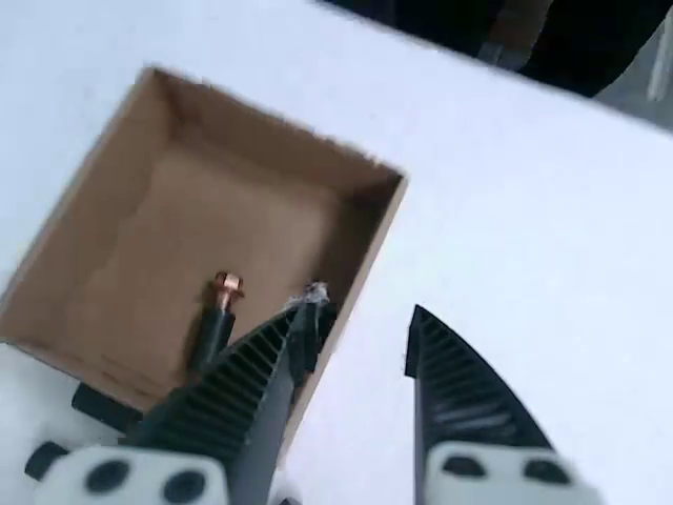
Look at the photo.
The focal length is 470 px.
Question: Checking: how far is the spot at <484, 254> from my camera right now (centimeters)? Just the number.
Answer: 28.1

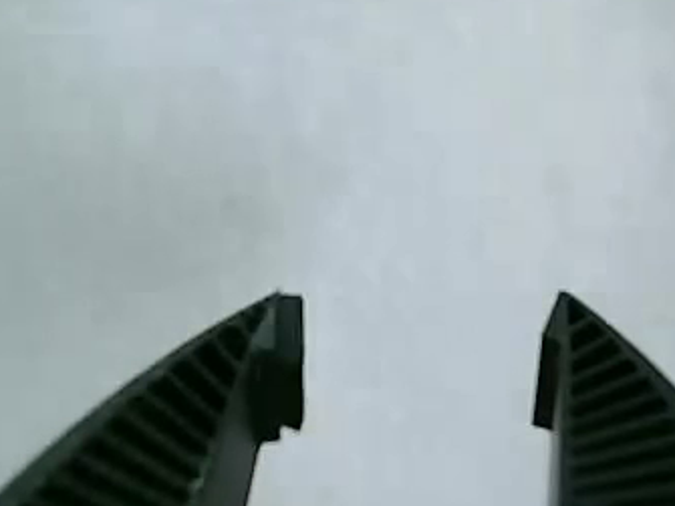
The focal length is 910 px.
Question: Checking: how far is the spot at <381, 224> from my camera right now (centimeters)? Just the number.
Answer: 20.7

